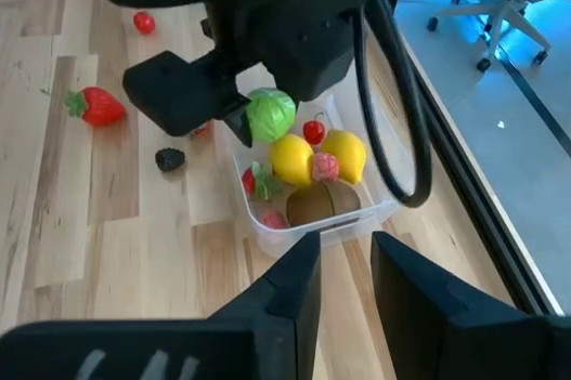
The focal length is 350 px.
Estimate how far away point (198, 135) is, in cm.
37.3
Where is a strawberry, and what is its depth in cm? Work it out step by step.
Location: (92, 105)
Edge pixels: (87, 123), (103, 89)
Span in pixels = sqrt((103 - 87)^2 + (123 - 89)^2) = 38 px
Physical span: about 3.6 cm
Depth = focal length * physical span / span in pixels = 350 * 3.6 / 38 = 33.2 cm
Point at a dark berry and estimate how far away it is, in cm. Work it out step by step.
Location: (170, 157)
Edge pixels: (155, 160), (184, 160)
Span in pixels = 184 - 155 = 29 px
Physical span: about 2.6 cm
Depth = focal length * physical span / span in pixels = 350 * 2.6 / 29 = 31.4 cm
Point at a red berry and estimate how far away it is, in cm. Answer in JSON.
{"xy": [143, 21], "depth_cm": 42.7}
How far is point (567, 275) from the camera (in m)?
1.28
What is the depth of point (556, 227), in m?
1.39
